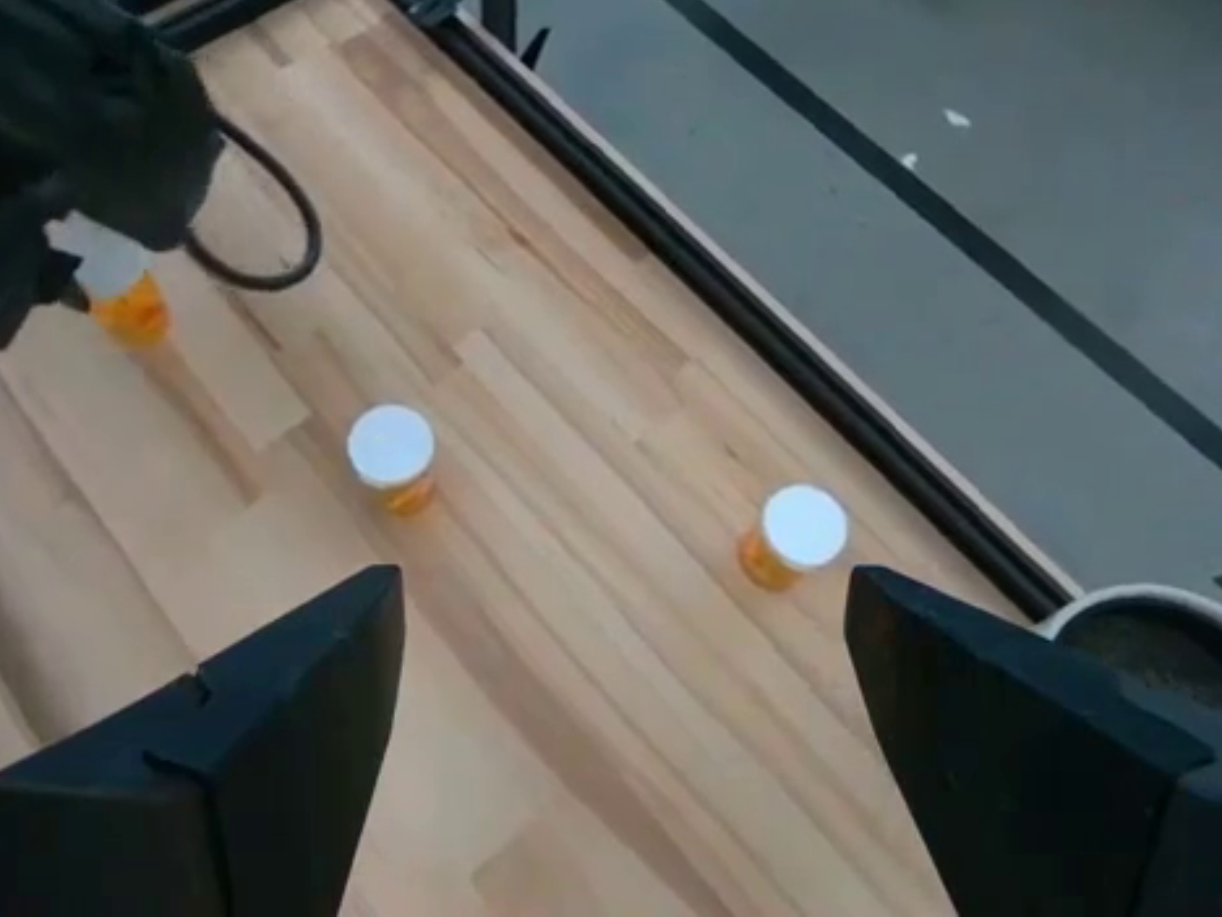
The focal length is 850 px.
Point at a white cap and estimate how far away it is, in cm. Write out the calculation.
Location: (390, 442)
Edge pixels: (348, 446), (434, 446)
Size in pixels = 434 - 348 = 86 px
Real size ≈ 4.6 cm
Distance from the camera = focal length * real size / size in pixels = 850 * 4.6 / 86 = 45.5 cm
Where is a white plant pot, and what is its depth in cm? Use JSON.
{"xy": [1116, 599], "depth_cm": 37.2}
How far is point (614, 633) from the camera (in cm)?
48.9
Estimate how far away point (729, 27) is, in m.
1.877
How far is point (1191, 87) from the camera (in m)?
1.882
